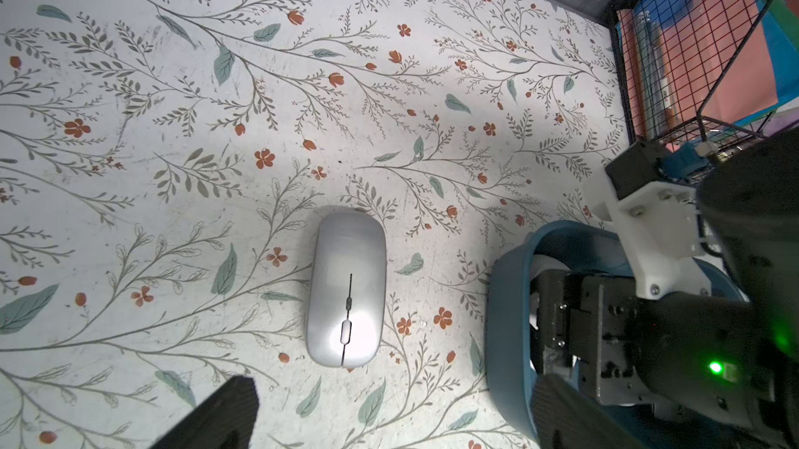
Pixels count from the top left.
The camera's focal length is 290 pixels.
[request] Is it a move to the right to line the TCP up with the silver mouse at (347, 287)? Answer in JSON.
[reply] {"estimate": false}
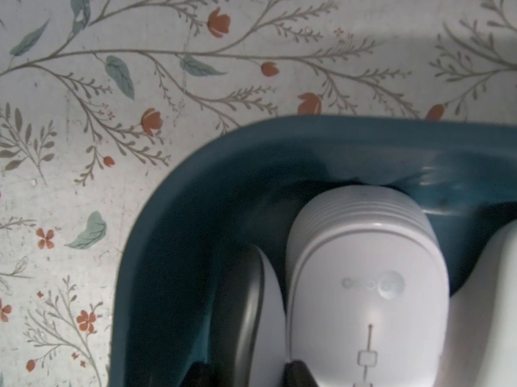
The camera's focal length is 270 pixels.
[request] Is it a move to the right to line the TCP up with the dark teal storage box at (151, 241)? Answer in JSON.
[reply] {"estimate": false}
